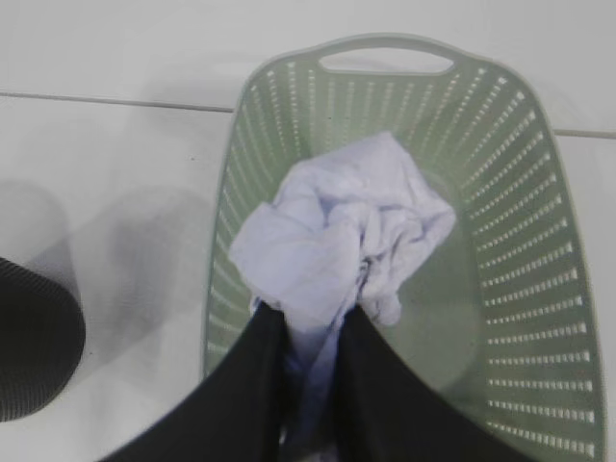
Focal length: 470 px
Query: Which of the spot at pixel (547, 244) and the waste paper @ (346, 232) is the camera farther from?
Result: spot at pixel (547, 244)
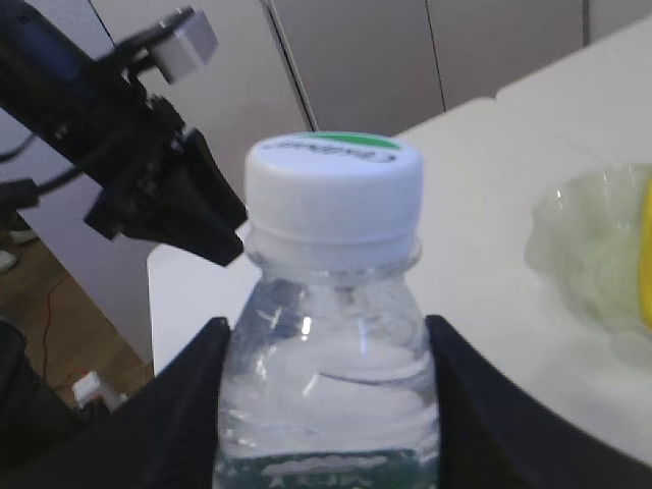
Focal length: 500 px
Query: Which of the spot at pixel (230, 106) and the spot at pixel (426, 376) is the camera farther from?
Result: spot at pixel (230, 106)
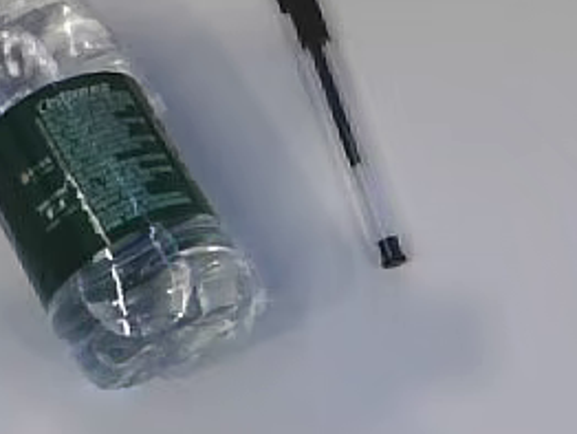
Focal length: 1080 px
Query: Which of the bottle @ (78, 148) and the spot at pixel (509, 78) is the camera farther from?
Result: spot at pixel (509, 78)
